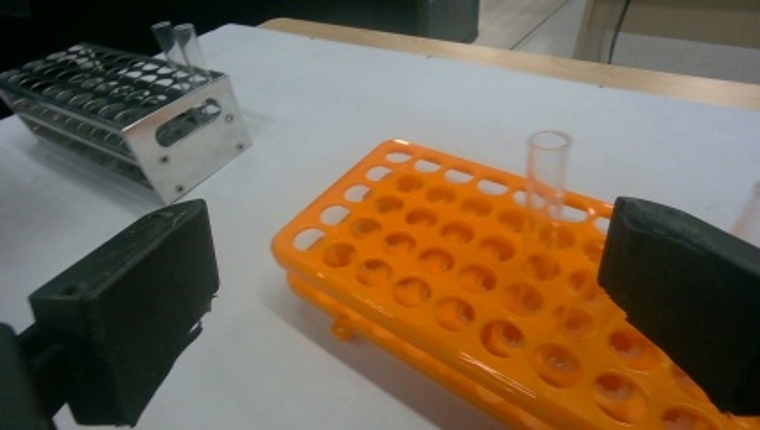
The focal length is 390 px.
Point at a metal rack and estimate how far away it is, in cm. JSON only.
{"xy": [135, 108], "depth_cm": 30.3}
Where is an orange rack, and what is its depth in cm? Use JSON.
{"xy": [431, 260], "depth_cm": 19.9}
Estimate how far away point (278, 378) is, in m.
0.211
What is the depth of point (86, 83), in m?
0.350
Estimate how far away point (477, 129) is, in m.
0.363
